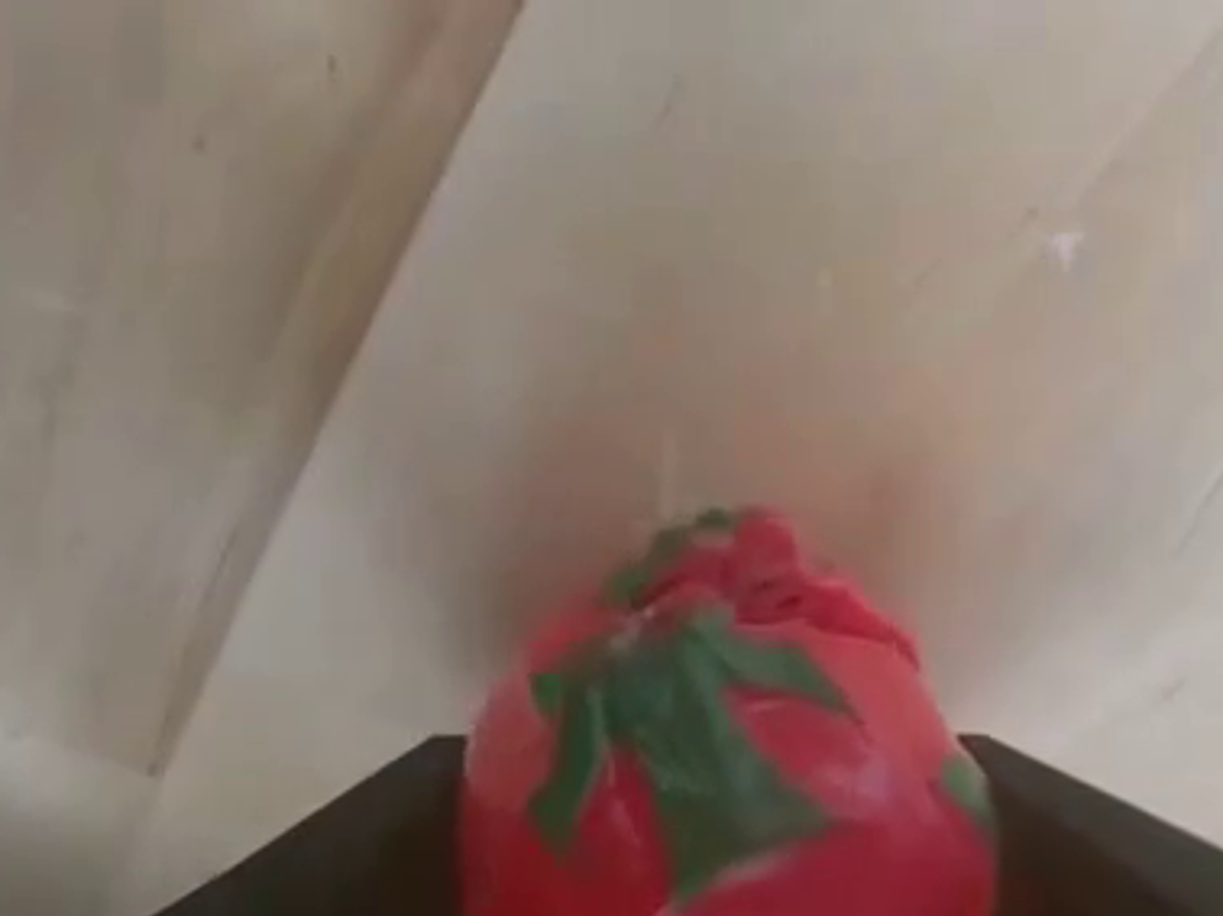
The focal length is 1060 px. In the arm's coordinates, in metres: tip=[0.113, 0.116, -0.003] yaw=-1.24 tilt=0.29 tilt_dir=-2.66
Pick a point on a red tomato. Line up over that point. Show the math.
Red tomato: at (729, 859)
Spot straight below the gripper: (725, 768)
Error right in the image ≈ -0.004 m
Error up in the image ≈ 0.020 m, after correcting for the viewing angle (in raw pixels, the point is below the landing spot)
Image right, in the arm's axes = (cos(yaw), sin(yaw)) = (cos(-1.24), sin(-1.24)) = (0.325, -0.946)
Image up, in the arm's axes = (-sin(yaw), cos(yaw)) = (0.946, 0.325)
Move = error right × image right + error up × image up = -0.004 × (0.325, -0.946) + 0.020 × (0.946, 0.325) = (0.018, 0.010) m
Target = tip + move = (0.113, 0.116) + (0.018, 0.010) = (0.131, 0.126) m
Length of the move = √(0.018² + 0.010²) = 0.021 m
Already lined up (within 0.02 m)? 0.021 ≥ 0.02, so no
